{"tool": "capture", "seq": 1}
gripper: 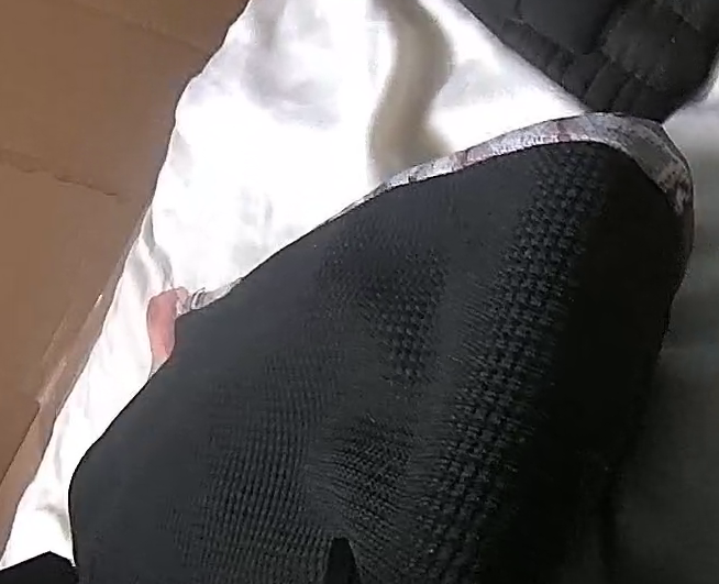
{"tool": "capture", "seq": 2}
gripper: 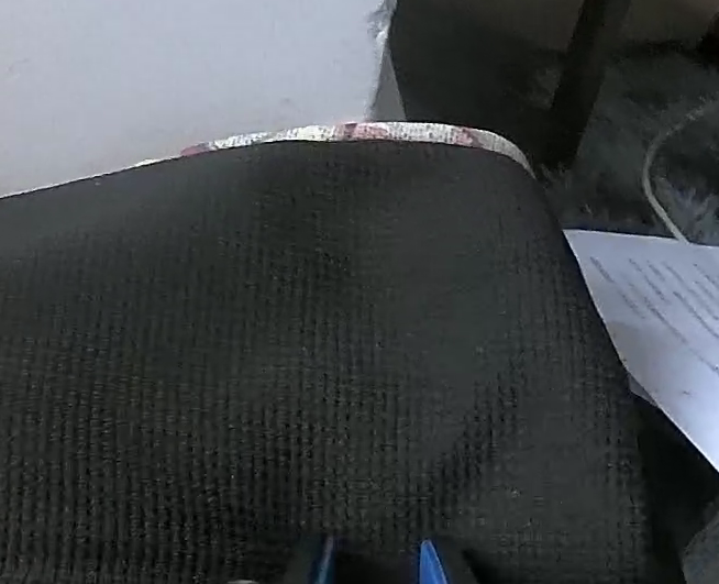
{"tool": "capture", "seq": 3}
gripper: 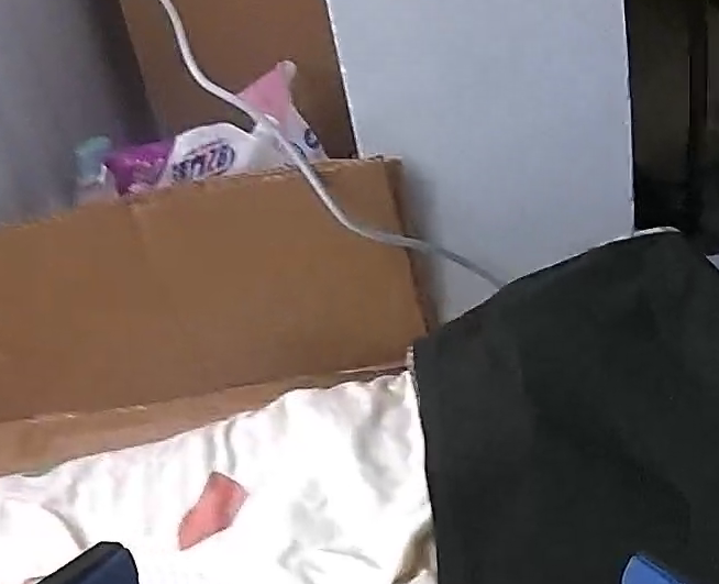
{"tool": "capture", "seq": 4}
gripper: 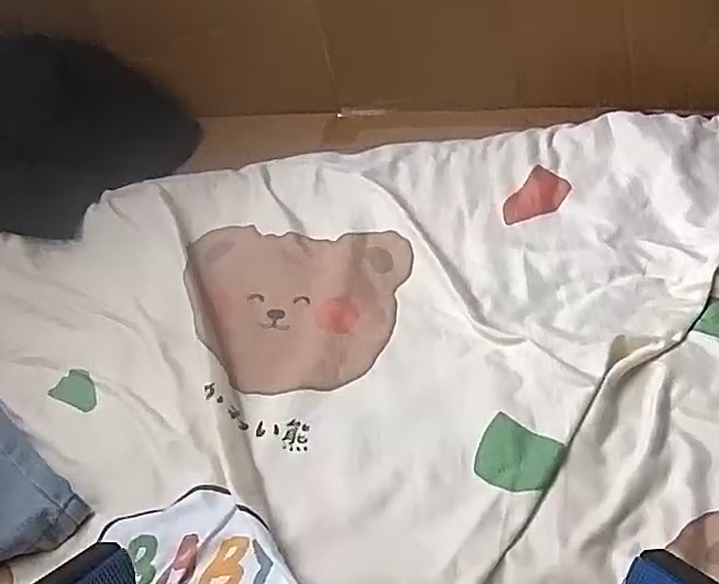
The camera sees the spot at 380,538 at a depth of 51.4 centimetres.
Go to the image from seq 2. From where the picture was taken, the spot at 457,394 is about 14.6 centimetres away.
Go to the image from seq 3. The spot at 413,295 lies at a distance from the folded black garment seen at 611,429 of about 24.0 centimetres.
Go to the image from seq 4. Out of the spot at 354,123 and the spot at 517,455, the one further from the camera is the spot at 354,123.
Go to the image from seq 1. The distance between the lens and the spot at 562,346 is 10.6 centimetres.
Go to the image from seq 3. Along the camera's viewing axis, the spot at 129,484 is 71.9 centimetres out.
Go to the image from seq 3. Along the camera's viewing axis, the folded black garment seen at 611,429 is 58.6 centimetres out.
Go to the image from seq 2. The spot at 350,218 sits 17.8 centimetres from the camera.
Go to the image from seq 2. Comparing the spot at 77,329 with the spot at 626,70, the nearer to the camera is the spot at 77,329.
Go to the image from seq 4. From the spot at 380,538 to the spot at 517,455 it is 10.7 centimetres.
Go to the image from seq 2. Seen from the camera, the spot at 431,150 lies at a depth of 20.4 centimetres.
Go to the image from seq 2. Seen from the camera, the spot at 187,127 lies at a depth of 22.4 centimetres.
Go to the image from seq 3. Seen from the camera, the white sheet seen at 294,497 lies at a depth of 66.4 centimetres.
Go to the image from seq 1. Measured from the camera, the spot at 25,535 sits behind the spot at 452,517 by 39.3 centimetres.
